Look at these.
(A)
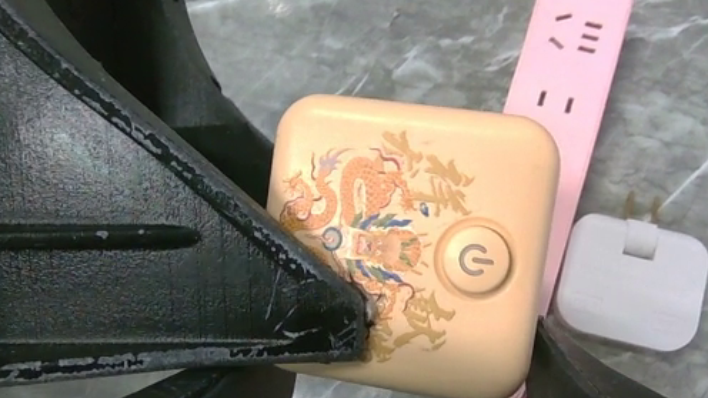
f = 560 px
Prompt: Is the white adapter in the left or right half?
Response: Right.

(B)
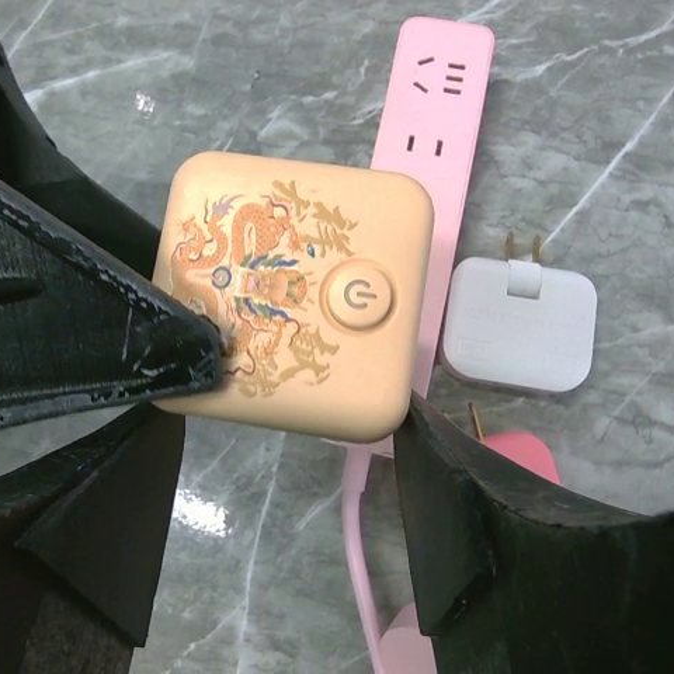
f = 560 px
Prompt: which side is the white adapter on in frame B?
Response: Right.

